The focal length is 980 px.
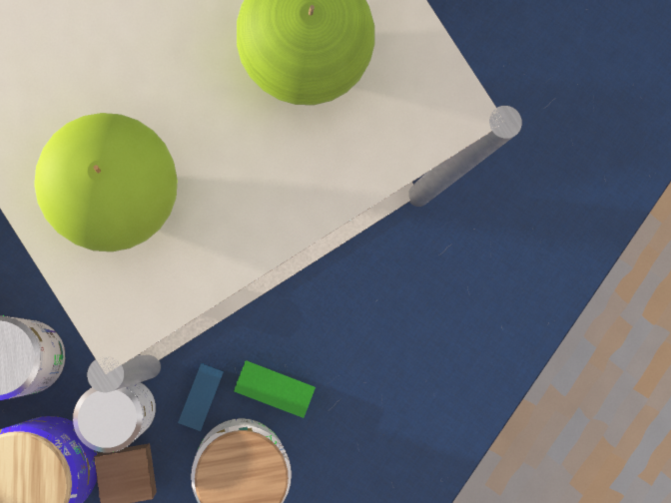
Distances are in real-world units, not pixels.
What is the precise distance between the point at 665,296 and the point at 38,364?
134.8cm

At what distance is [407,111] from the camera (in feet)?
2.070

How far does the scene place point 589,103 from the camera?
96.5 cm

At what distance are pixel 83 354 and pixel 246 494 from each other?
0.702 ft

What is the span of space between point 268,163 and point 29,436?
297 millimetres

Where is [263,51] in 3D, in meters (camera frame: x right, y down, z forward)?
(-0.041, -0.115, 0.559)

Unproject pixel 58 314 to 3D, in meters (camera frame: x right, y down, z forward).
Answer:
(-0.252, 0.058, 0.891)

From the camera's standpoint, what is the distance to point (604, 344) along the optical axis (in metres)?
1.795

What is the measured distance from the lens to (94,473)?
0.848 metres

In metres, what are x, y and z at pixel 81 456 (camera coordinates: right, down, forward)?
(-0.206, 0.167, 0.795)

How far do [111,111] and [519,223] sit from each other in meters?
0.465

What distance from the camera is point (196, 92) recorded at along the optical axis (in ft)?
2.027

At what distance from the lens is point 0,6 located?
611mm

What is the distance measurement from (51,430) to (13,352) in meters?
0.069

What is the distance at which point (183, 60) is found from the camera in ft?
2.031

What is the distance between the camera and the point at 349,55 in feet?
1.846

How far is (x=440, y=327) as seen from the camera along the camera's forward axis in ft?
3.039
